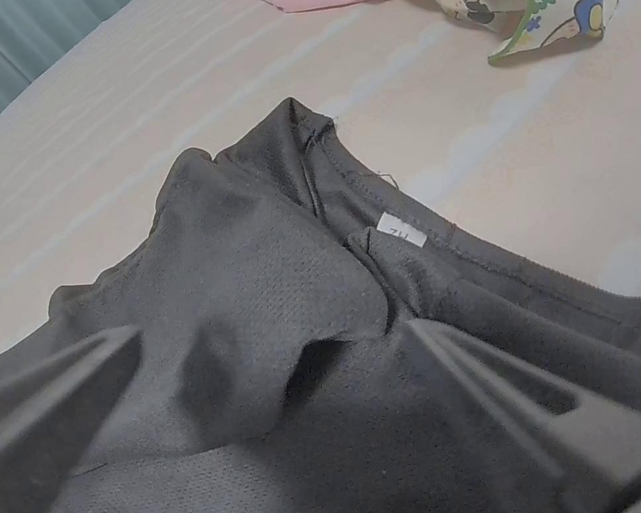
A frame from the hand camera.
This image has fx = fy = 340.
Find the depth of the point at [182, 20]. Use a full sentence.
Along the camera's viewing axis, the point at [182, 20] is 378mm out.
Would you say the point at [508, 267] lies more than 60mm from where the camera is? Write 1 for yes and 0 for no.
1
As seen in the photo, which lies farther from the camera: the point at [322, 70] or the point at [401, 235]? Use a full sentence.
Of the point at [322, 70] and the point at [401, 235], the one sitting further away is the point at [322, 70].
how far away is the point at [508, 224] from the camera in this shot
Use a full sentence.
From where the picture was taken, the point at [508, 224] is about 123mm away.
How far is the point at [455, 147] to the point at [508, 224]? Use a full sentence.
Measured in 3D, the distance from the point at [455, 147] to the point at [508, 224] is 43mm.
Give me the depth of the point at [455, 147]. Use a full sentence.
From where the picture was taken, the point at [455, 147] is about 144mm away.
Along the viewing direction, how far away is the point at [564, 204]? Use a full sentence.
The point at [564, 204] appears at a camera distance of 117mm.
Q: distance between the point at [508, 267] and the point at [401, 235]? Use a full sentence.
The Euclidean distance from the point at [508, 267] to the point at [401, 235] measures 39mm.
